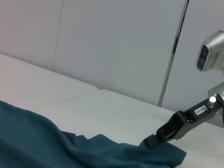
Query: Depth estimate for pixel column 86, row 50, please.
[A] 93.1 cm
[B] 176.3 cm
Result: A
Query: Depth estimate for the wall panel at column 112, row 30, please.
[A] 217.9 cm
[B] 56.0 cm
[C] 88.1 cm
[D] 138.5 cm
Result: C
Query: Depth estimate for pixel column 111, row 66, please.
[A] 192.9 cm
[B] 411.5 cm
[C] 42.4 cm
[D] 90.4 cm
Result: D
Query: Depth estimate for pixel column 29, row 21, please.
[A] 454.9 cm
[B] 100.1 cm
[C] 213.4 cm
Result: B
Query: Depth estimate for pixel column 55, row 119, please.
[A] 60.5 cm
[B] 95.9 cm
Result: A
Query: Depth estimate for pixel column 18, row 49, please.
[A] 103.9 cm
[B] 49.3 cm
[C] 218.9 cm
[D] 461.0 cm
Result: A
